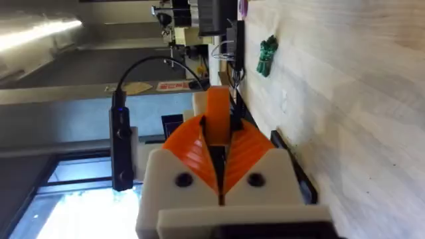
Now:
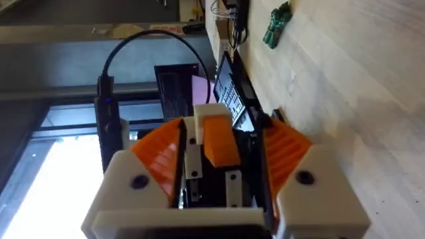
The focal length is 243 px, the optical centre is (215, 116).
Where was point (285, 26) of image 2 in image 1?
[274, 55]
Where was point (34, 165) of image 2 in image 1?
[37, 225]
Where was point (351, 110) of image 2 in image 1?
[332, 105]
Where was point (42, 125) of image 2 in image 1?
[49, 180]
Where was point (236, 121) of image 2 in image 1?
hidden
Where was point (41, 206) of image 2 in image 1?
out of view
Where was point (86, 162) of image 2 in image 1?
[90, 219]
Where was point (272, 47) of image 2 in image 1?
[265, 75]
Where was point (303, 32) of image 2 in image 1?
[288, 54]
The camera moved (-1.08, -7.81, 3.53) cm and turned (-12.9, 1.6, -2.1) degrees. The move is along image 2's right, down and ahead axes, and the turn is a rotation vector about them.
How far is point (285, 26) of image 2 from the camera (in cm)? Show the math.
Same point in image 1: (274, 55)
Lens distortion: small
Corrected for the turn = (274, 55) rotated by (12.9, -1.6, 2.1) degrees = (275, -5)
Disparity in y = -5 - 26 = -31 px
Pixels from centre = -5 - 116 = -121 px
Depth = (focal length * move down - pixels from centre * move ahead) / disparity = (243 * (-7.81) - (-121) * 3.53) / (-31) = (-1897.83 - (-427.13)) / (-31) = -1470.7 / (-31) = 47.4 cm
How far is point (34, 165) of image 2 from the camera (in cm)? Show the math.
Same point in image 1: (37, 225)
Lens distortion: small
Corrected for the turn = (37, 225) rotated by (12.9, -1.6, 2.1) degrees = (36, 160)
Disparity in y = 160 - 165 = -5 px, too small to triangulate
Estimated depth ~ 285.6 cm
